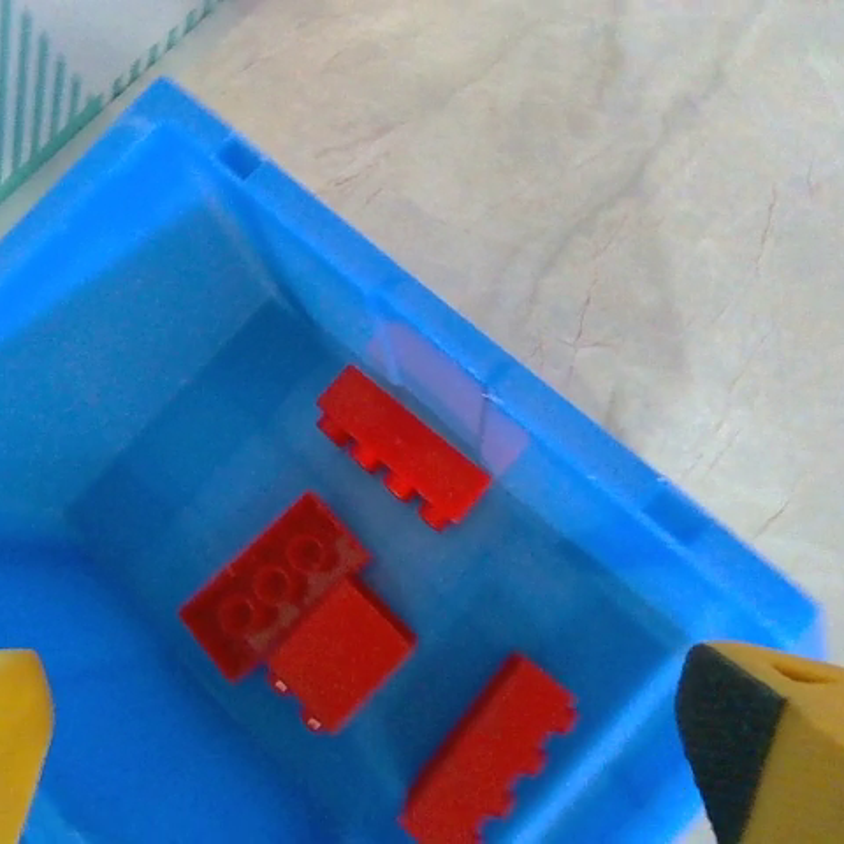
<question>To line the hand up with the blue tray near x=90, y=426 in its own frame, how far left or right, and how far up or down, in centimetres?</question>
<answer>9.8 cm left, then 3.9 cm down</answer>
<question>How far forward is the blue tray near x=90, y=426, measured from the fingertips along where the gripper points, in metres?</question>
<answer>Approximately 0.157 m</answer>
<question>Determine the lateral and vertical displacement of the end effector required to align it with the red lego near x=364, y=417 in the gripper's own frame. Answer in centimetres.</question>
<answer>0.2 cm right, then 3.1 cm down</answer>
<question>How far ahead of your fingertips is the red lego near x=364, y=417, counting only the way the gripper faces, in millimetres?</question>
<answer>Approximately 147 mm</answer>
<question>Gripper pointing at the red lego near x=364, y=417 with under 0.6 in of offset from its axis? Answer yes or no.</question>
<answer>No</answer>
